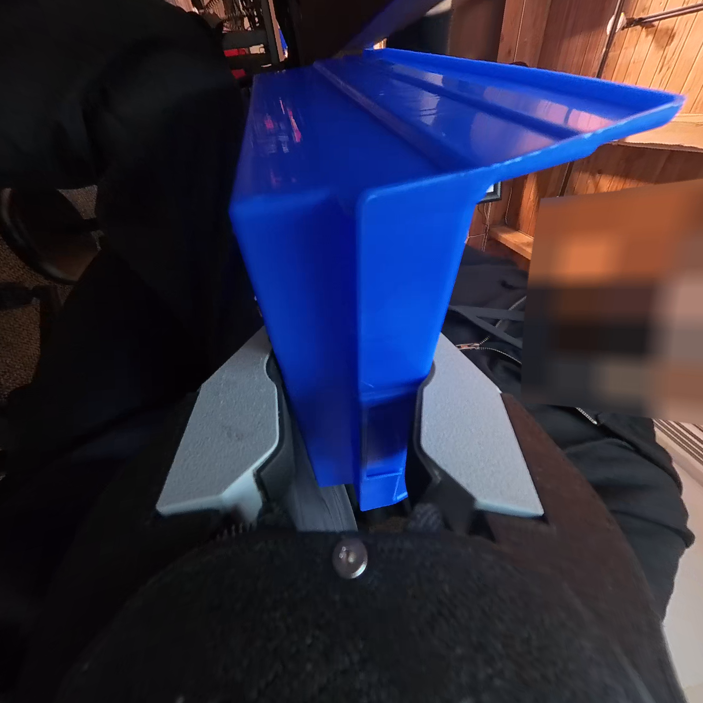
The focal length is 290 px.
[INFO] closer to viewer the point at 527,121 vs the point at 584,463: the point at 527,121
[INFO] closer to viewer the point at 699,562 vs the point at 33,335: the point at 33,335
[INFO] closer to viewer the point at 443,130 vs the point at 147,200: the point at 443,130
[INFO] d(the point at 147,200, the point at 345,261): 0.230 m
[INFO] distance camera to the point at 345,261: 0.068 m
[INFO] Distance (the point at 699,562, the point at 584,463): 2.737 m
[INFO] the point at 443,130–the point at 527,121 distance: 0.019 m
